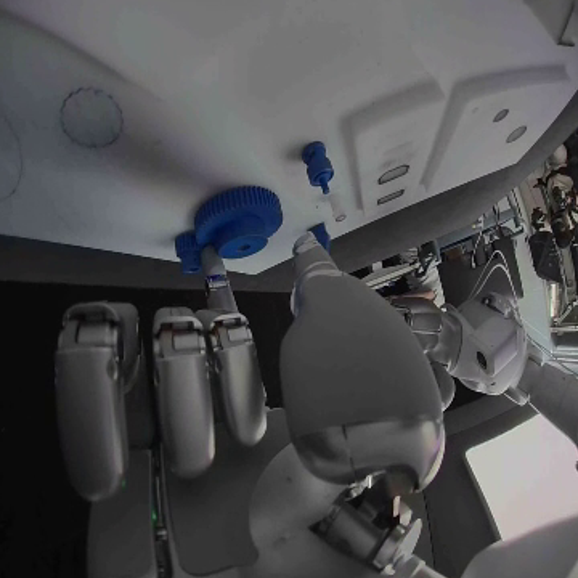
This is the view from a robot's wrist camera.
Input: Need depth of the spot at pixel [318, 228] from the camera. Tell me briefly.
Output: Approximately 20.7 cm.
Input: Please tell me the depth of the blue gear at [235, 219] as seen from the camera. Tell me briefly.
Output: Depth: 12.3 cm.
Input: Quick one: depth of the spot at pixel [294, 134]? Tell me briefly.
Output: It's 9.3 cm away.
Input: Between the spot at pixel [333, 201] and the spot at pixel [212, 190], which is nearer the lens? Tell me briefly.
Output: That would be the spot at pixel [212, 190].
